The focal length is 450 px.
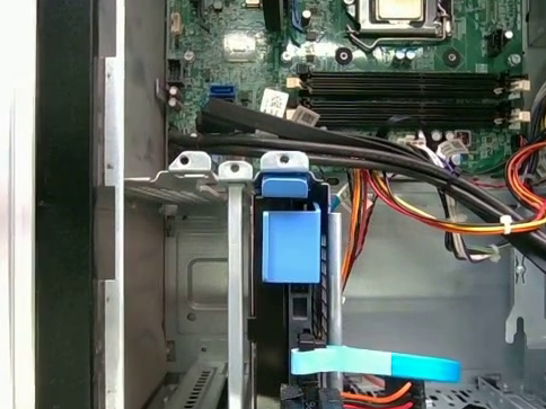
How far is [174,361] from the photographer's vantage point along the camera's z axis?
0.307 meters

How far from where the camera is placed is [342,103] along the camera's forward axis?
0.304 m

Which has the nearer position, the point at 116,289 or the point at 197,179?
the point at 116,289

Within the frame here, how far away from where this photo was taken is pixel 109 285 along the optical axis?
15.2cm

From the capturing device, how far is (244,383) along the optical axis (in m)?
0.164

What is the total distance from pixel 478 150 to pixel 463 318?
120 millimetres

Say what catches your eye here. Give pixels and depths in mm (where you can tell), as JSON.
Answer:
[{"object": "flat blue data cable", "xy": [375, 366]}, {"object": "drive cage", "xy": [199, 166], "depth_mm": 163}, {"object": "disk", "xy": [290, 248], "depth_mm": 162}]

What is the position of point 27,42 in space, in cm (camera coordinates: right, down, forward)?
(-17.7, -11.7, 33.0)

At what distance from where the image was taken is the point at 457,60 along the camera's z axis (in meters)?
0.309

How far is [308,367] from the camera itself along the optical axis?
0.157m

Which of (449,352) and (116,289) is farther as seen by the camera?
(449,352)

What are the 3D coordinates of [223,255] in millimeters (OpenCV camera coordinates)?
(-35, 36, 315)

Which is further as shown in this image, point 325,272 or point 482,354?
point 482,354

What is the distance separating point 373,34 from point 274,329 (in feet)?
0.750

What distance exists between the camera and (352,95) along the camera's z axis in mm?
302

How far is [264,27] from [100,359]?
0.244 meters

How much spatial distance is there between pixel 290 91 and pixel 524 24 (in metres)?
0.175

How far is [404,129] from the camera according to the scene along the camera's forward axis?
0.299 meters
